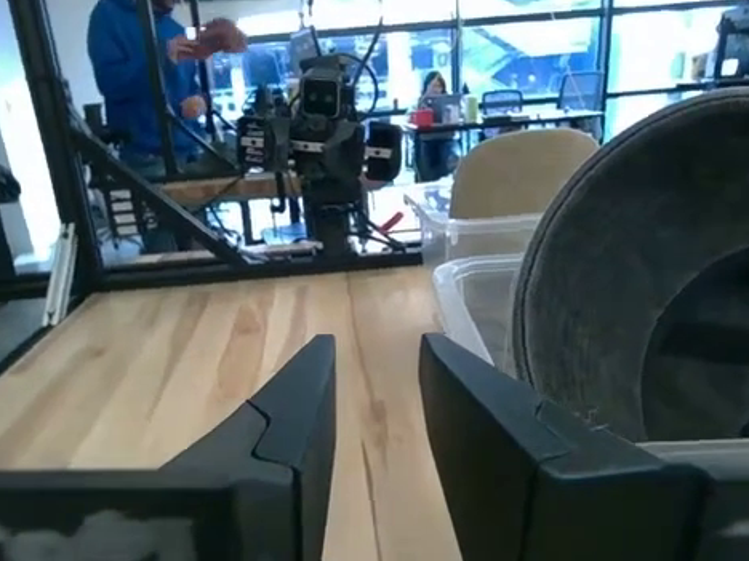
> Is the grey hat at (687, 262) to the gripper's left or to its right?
right
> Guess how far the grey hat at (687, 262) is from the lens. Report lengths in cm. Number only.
19.7
